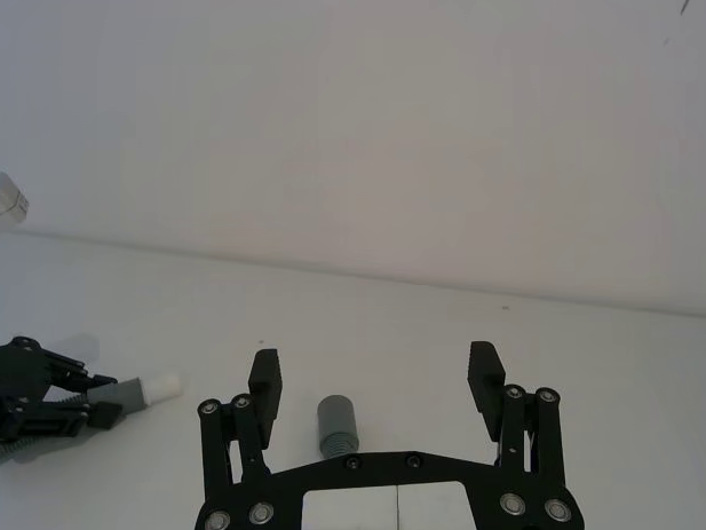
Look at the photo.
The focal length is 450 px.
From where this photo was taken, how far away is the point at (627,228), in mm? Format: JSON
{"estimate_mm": 493}
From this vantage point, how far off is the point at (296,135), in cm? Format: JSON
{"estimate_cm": 51.2}
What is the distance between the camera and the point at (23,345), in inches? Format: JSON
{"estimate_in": 12.7}
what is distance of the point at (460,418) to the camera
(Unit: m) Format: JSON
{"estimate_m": 0.359}
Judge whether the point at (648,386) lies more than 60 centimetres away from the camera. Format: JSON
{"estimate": false}
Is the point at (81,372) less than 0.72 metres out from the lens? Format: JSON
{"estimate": true}
